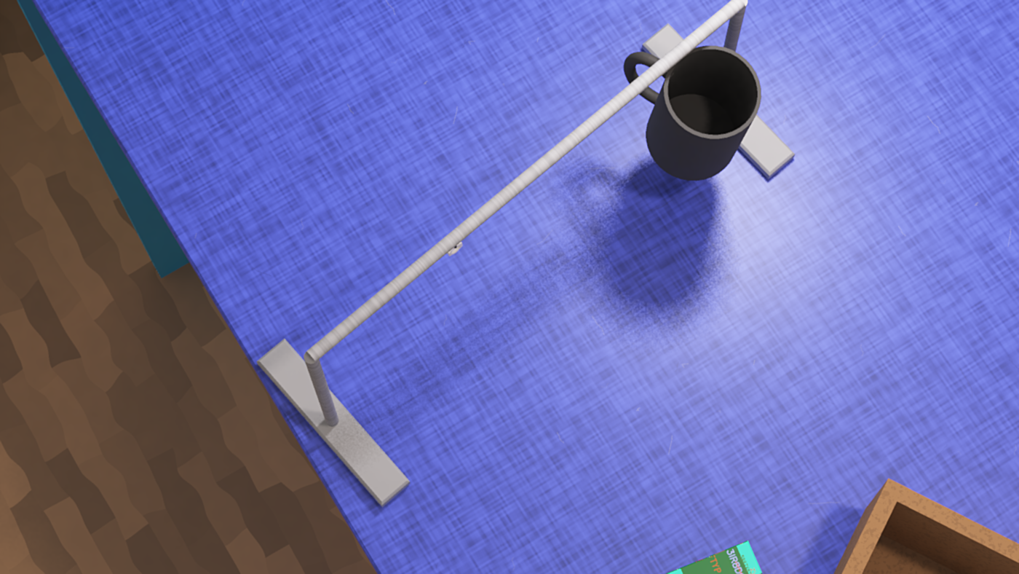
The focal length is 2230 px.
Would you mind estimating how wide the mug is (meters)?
0.08 meters or so.
